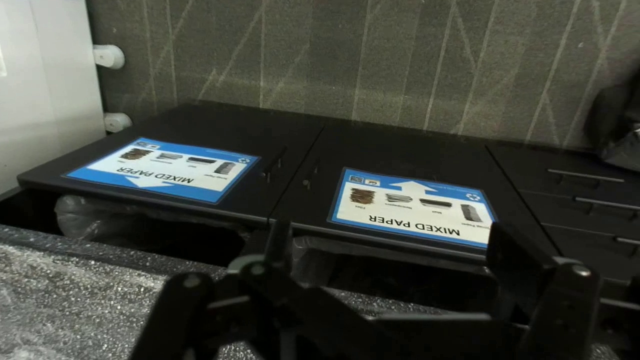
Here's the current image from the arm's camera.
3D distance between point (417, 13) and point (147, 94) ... 93 centimeters.
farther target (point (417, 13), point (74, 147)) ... Point (74, 147).
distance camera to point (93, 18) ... 120 centimeters.
